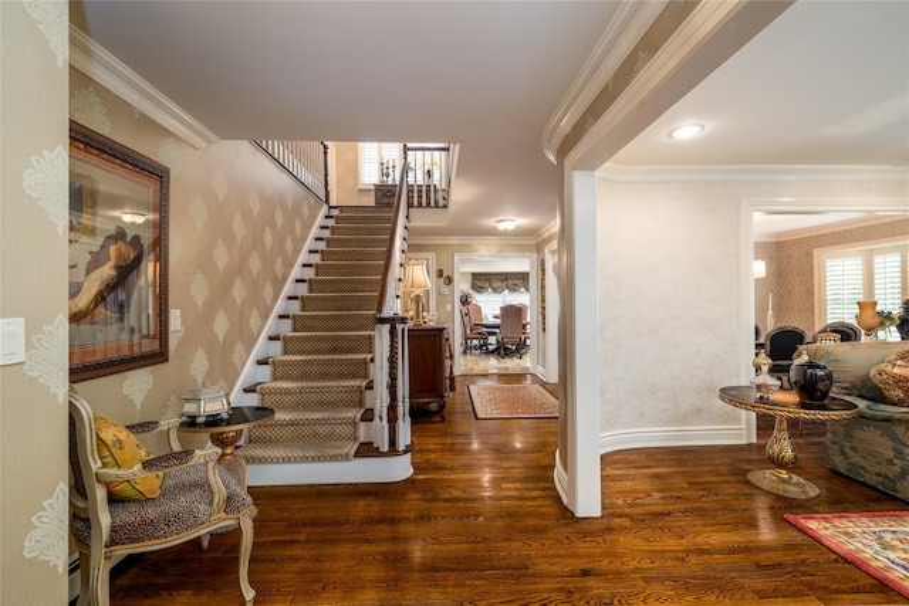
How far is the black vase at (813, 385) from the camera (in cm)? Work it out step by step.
Edges: (811, 359), (811, 405)
Physical span ≈ 28.1 cm
Span in pixels = 405 − 359 = 46 px
Focal length ≈ 400 px
Distance from the camera = focal length × physical span ÷ span in pixels = 400 × 28.1 ÷ 46 = 244.3 cm
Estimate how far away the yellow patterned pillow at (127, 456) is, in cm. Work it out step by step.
Edges: (108, 417), (130, 501)
Physical span ≈ 32.7 cm
Span in pixels = √((130 − 108)² + (501 − 417)²) = 87 px
Distance from the camera = focal length × physical span ÷ span in pixels = 400 × 32.7 ÷ 87 = 150.3 cm
